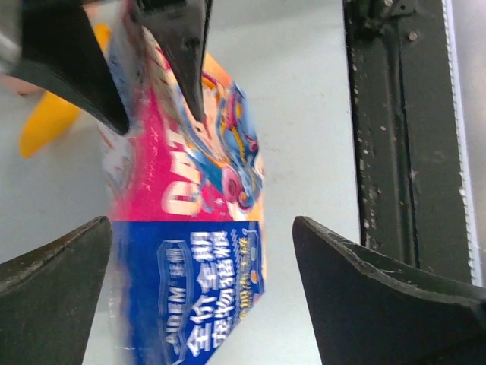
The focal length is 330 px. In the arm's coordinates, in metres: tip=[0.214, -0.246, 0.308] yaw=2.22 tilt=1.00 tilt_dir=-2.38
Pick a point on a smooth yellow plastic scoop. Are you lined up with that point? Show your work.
Smooth yellow plastic scoop: pixel (56, 113)
Spot straight below the gripper: (219, 221)
Offset right in the image ≈ -0.250 m
Offset up in the image ≈ 0.151 m
Image right, in the arm's axes = (cos(yaw), sin(yaw)) = (cos(2.22), sin(2.22)) = (-0.605, 0.797)
Image up, in the arm's axes = (-sin(yaw), cos(yaw)) = (-0.797, -0.605)
Move = offset right · image right + offset up · image up = -0.250 · (-0.605, 0.797) + 0.151 · (-0.797, -0.605) = (0.031, -0.291) m
New position = tip + move = (0.214, -0.246) + (0.031, -0.291) = (0.245, -0.537) m
Distance to move = √(0.031² + (-0.291)²) = 0.293 m
Lined up (within 0.02 m)? 0.293 ≥ 0.02, so no
